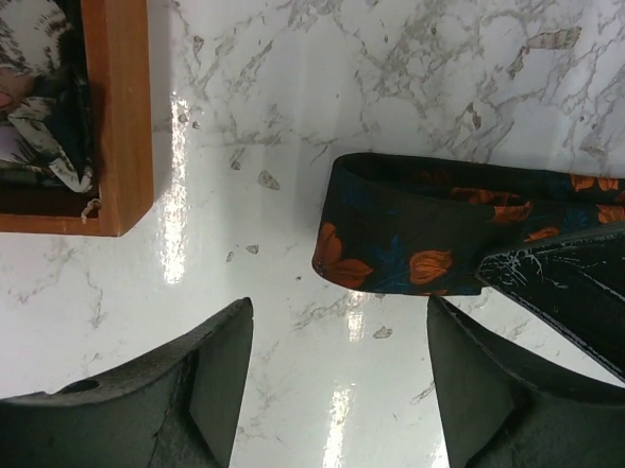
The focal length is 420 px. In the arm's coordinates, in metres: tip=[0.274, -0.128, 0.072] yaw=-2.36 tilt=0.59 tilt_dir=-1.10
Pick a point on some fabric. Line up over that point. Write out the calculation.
Fabric: at (409, 227)
Spot straight below the gripper: (326, 279)
Error right in the picture ≈ 0.031 m
Error up in the picture ≈ 0.024 m
Picture right, in the arm's axes = (cos(yaw), sin(yaw)) = (cos(-2.36), sin(-2.36)) = (-0.710, -0.704)
Picture up, in the arm's axes = (-sin(yaw), cos(yaw)) = (0.704, -0.710)
Move = error right × picture right + error up × picture up = 0.031 × (-0.710, -0.704) + 0.024 × (0.704, -0.710) = (-0.005, -0.039) m
New position = tip + move = (0.274, -0.128) + (-0.005, -0.039) = (0.269, -0.167) m
Distance to move = √((-0.005)² + (-0.039)²) = 0.039 m
Lined up before moving (within 0.02 m)? 0.039 ≥ 0.02, so no
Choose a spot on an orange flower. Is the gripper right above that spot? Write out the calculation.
Orange flower: at (349, 273)
Spot straight below the gripper: (326, 279)
Error right in the picture ≈ 0.008 m
Error up in the picture ≈ 0.004 m
Picture right, in the arm's axes = (cos(yaw), sin(yaw)) = (cos(-2.36), sin(-2.36)) = (-0.710, -0.704)
Picture up, in the arm's axes = (-sin(yaw), cos(yaw)) = (0.704, -0.710)
Move = error right × picture right + error up × picture up = 0.008 × (-0.710, -0.704) + 0.004 × (0.704, -0.710) = (-0.003, -0.008) m
New position = tip + move = (0.274, -0.128) + (-0.003, -0.008) = (0.271, -0.136) m
Distance to move = √((-0.003)² + (-0.008)²) = 0.009 m
Lined up (within 0.02 m)? 0.009 < 0.02, so yes
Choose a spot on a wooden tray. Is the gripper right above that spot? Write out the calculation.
Wooden tray: at (115, 23)
Spot straight below the gripper: (326, 279)
Error right in the picture ≈ -0.065 m
Error up in the picture ≈ 0.092 m
Picture right, in the arm's axes = (cos(yaw), sin(yaw)) = (cos(-2.36), sin(-2.36)) = (-0.710, -0.704)
Picture up, in the arm's axes = (-sin(yaw), cos(yaw)) = (0.704, -0.710)
Move = error right × picture right + error up × picture up = -0.065 × (-0.710, -0.704) + 0.092 × (0.704, -0.710) = (0.111, -0.020) m
New position = tip + move = (0.274, -0.128) + (0.111, -0.020) = (0.385, -0.148) m
Distance to move = √(0.111² + (-0.020)²) = 0.113 m
Lined up (within 0.02 m)? 0.113 ≥ 0.02, so no
